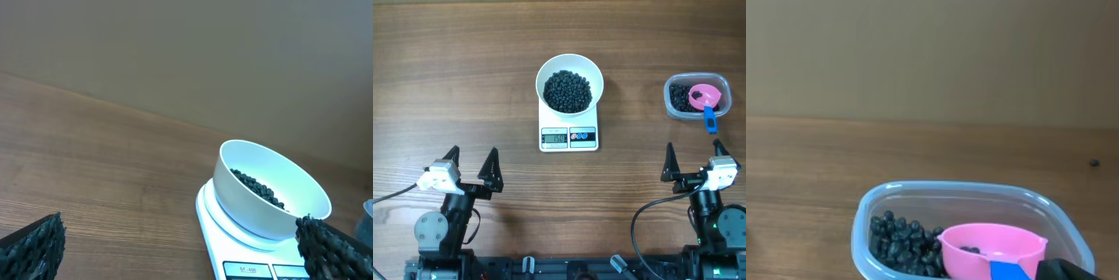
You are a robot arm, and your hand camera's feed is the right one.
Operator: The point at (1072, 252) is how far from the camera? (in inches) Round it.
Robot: ~12 in
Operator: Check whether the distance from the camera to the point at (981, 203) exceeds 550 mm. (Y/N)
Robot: N
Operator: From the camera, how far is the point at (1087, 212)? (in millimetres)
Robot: ~472 mm
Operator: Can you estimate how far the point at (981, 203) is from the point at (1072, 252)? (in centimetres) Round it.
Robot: ~8 cm
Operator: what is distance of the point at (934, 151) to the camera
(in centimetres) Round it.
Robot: ~56 cm
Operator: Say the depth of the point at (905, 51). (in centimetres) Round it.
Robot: ~59 cm
